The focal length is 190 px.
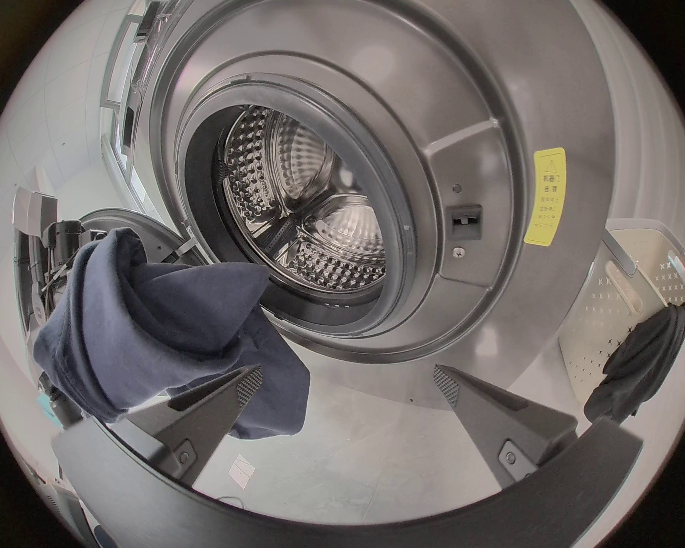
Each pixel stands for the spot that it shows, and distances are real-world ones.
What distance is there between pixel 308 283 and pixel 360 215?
0.734ft

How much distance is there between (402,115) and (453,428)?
54.0cm

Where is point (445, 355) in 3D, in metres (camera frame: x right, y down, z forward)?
(0.116, 0.093, 0.184)

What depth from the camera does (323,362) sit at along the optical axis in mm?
385

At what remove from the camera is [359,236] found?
1.645 feet

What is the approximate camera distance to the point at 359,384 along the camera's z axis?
405mm

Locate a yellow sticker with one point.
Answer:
(549, 197)

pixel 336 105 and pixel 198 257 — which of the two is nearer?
pixel 336 105

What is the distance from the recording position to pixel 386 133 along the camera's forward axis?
3.34 inches

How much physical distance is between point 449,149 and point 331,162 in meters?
0.356

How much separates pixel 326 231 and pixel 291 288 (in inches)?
9.84

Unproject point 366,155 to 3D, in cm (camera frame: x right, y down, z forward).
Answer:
(1.4, -6.8, 9.4)

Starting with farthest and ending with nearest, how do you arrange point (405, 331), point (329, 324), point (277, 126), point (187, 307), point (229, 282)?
point (277, 126) → point (329, 324) → point (405, 331) → point (229, 282) → point (187, 307)

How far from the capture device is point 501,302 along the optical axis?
0.364 feet

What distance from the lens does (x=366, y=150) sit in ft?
0.305

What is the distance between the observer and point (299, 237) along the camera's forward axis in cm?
56.3

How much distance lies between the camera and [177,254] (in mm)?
254
